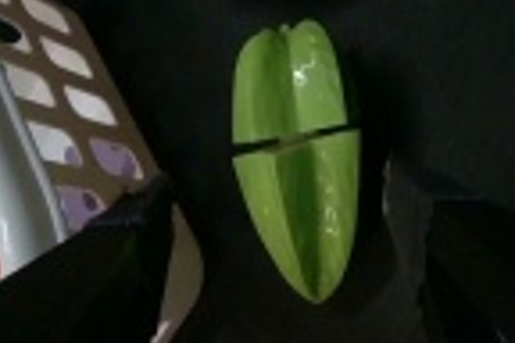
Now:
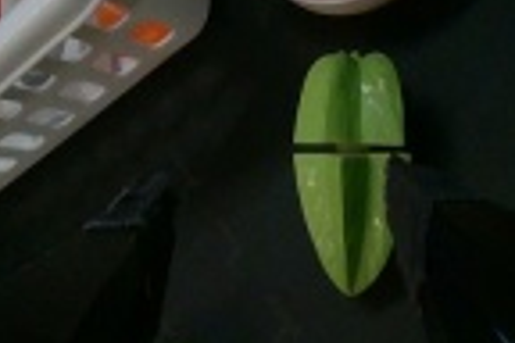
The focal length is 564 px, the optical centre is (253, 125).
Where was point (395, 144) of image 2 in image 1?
[337, 124]
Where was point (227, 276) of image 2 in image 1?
[194, 299]
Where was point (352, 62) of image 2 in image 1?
[279, 39]
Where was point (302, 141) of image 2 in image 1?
[241, 140]
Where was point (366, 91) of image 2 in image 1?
[298, 70]
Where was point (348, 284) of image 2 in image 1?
[311, 290]
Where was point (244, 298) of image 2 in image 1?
[215, 320]
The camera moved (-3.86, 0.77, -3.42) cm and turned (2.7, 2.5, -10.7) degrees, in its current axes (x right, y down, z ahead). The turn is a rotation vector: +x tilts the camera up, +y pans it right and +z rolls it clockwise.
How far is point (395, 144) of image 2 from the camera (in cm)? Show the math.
In image 1: (337, 124)
Lens distortion: small
Corrected for the turn = (337, 124) rotated by (-2.7, -2.5, 10.7) degrees = (309, 164)
Parallax in x = 309 − 395 = -86 px
Pixels from centre = 309 − 253 = 56 px
Depth = (focal length × move right − pixels from centre × move ahead) / parallax = (564 × (-3.86) − 56 × (-3.42)) / (-86) = (-2177.04 − (-191.52)) / (-86) = -1985.52 / (-86) = 23.1 cm
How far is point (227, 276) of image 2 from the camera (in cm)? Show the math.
In image 1: (194, 299)
Lens distortion: small, but non-square pixels can throw off triangulation
Depth ≈ 30.2 cm
